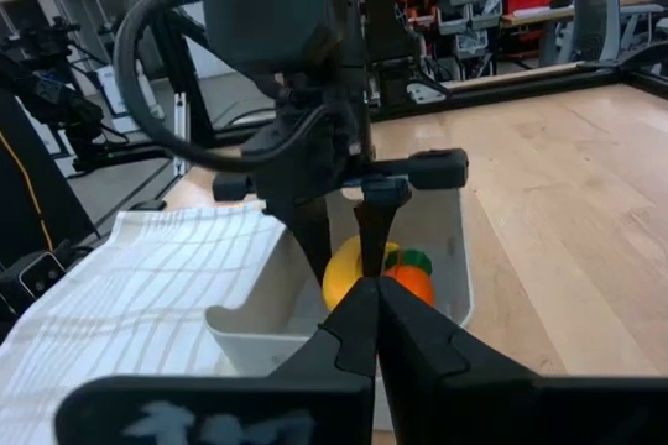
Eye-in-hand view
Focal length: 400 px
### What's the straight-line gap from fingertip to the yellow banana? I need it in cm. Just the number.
18.5

